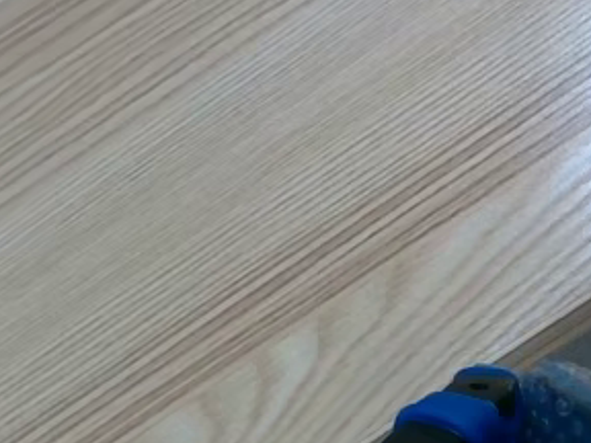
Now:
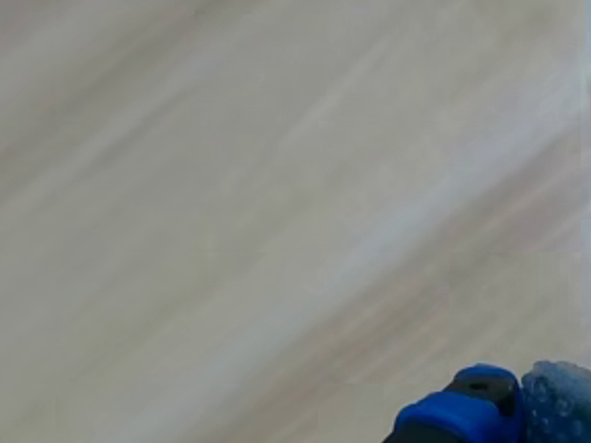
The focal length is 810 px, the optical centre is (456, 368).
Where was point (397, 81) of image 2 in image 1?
out of view
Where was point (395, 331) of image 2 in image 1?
out of view
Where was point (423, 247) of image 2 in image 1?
out of view
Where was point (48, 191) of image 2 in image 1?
out of view
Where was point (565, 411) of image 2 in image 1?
on the gripper
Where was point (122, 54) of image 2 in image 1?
out of view
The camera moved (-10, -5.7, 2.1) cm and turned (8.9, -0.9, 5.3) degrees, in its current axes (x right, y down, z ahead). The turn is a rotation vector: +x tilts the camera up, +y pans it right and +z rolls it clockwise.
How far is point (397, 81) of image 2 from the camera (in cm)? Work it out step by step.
In image 1: out of view, so can't triangulate
Depth by eye ≈ 29.4 cm
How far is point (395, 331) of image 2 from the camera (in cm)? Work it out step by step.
In image 1: out of view, so can't triangulate
Depth by eye ≈ 24.8 cm
